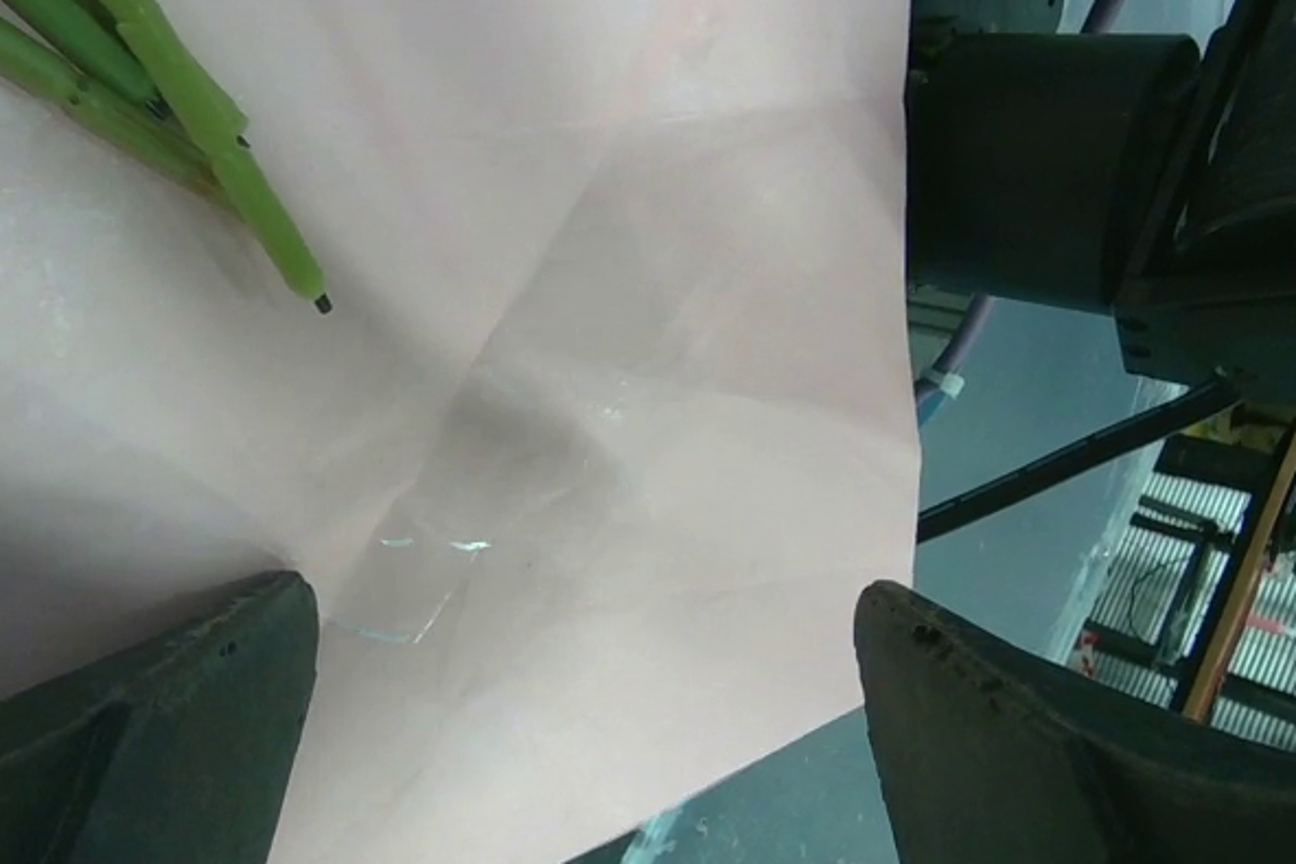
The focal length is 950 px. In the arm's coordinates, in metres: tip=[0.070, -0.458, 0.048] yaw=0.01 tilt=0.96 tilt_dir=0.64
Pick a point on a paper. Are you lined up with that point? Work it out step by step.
Paper: at (22, 418)
Spot straight below the gripper: (447, 533)
Offset right in the picture ~ -0.063 m
Offset up in the picture ~ 0.037 m
Picture right, in the arm's axes = (cos(yaw), sin(yaw)) = (cos(0.01), sin(0.01)) = (1.000, 0.010)
Picture up, in the arm's axes = (-sin(yaw), cos(yaw)) = (-0.010, 1.000)
Move = offset right * picture right + offset up * picture up = -0.063 * (1.000, 0.010) + 0.037 * (-0.010, 1.000) = (-0.063, 0.036) m
New position = tip + move = (0.070, -0.458) + (-0.063, 0.036) = (0.007, -0.422) m
Distance to move = sqrt((-0.063)**2 + 0.036**2) = 0.073 m
Lined up (within 0.02 m)? 0.073 >= 0.02, so no
